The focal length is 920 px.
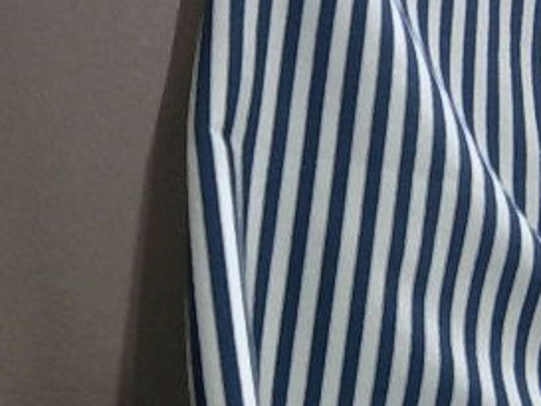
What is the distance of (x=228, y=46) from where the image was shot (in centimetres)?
18.1

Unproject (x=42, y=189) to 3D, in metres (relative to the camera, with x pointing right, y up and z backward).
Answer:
(-0.041, 0.002, -0.163)

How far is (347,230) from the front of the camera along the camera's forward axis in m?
0.18

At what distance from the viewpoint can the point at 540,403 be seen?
0.634ft

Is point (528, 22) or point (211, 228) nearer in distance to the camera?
point (211, 228)

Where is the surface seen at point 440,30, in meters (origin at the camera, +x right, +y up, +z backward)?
(0.036, 0.037, -0.200)

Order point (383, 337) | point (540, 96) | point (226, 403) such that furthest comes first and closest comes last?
point (540, 96) → point (383, 337) → point (226, 403)

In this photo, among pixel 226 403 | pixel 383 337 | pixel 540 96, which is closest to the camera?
pixel 226 403

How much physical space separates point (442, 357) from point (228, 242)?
0.05 metres

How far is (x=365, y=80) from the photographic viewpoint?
186 millimetres

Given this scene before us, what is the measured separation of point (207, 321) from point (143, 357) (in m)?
0.01

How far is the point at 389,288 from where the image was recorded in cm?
18.4

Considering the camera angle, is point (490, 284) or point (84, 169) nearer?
point (84, 169)

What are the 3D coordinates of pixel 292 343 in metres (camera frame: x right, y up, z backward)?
(0.004, -0.027, -0.177)

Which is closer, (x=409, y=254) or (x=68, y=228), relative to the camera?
(x=68, y=228)

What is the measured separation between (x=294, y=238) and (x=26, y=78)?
59 millimetres

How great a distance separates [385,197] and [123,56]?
58 mm

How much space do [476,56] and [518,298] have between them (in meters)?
0.05

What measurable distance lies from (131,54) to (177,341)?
0.06 m

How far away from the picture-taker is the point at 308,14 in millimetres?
185

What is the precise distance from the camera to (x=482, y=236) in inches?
7.52

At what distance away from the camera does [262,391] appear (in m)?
0.17

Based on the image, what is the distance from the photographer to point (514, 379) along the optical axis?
192 mm
